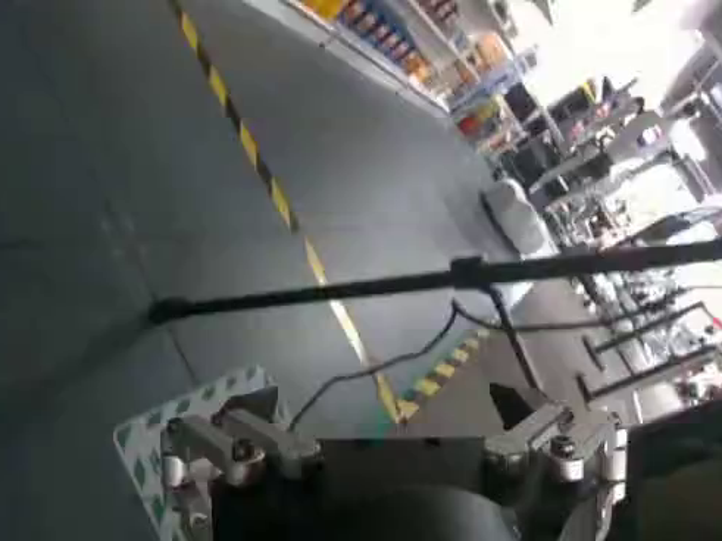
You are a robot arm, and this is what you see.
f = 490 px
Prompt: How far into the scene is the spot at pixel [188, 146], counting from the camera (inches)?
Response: 42.0 in

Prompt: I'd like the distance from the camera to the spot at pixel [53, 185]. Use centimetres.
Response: 72.9 cm

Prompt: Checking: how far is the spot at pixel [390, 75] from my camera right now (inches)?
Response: 116.2 in

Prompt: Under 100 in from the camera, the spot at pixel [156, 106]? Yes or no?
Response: Yes

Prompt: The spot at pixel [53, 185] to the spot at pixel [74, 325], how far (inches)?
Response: 9.2 in

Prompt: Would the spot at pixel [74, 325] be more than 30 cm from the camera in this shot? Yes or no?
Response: Yes

